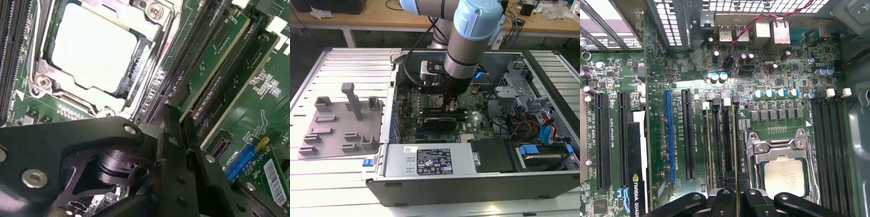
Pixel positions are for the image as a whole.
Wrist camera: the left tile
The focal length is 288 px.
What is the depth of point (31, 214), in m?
0.07
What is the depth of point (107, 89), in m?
0.17
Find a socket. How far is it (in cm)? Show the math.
Pixel: (97, 39)
Edges: (35, 34), (166, 54)
Span in pixels = √((166 - 35)² + (54 - 34)²) = 133 px
Real span ≈ 7.8 cm
Distance = focal length · real span / span in pixels = 288 · 7.8 / 133 = 16.9 cm
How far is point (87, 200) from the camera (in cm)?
23.1
